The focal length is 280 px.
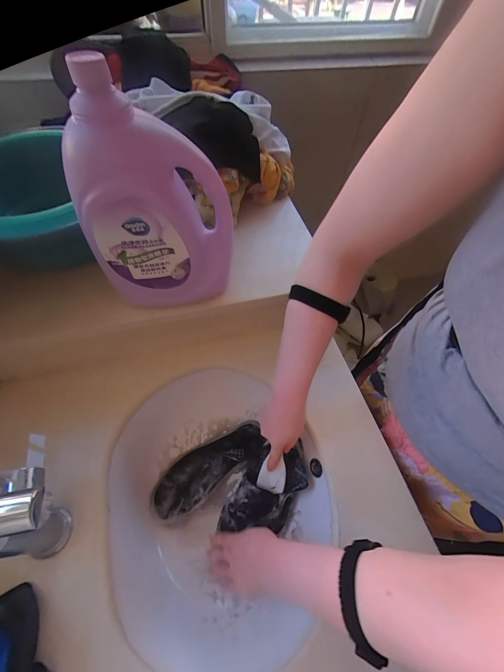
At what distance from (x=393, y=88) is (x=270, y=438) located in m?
1.364

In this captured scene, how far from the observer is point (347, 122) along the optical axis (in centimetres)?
109.1

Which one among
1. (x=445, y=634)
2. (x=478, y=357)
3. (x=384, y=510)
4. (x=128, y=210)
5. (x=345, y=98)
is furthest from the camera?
(x=345, y=98)

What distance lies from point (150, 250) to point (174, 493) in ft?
1.524

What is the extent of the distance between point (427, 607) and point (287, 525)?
0.330 metres

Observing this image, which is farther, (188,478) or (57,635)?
(188,478)

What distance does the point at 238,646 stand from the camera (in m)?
0.396

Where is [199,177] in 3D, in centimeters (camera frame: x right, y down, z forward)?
(-6.4, -19.5, 34.5)

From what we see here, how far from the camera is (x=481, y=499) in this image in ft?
1.207

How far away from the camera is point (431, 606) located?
21.4cm

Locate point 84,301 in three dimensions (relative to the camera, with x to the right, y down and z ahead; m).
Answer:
(-0.274, -0.056, 0.458)

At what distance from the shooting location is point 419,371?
0.379 meters

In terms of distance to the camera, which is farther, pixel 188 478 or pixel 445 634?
pixel 188 478

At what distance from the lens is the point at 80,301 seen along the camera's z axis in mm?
458

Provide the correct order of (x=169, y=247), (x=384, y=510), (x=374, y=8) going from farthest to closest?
(x=374, y=8), (x=384, y=510), (x=169, y=247)

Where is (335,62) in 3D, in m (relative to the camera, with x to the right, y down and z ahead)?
(0.235, -0.770, 0.788)

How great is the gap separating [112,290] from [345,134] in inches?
46.62

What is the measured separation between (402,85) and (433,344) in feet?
4.115

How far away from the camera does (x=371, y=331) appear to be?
1.505 meters

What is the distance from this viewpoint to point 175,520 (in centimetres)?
53.9

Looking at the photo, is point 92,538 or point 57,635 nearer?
point 57,635

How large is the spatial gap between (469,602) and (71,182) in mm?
521

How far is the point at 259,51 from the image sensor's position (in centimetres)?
75.0
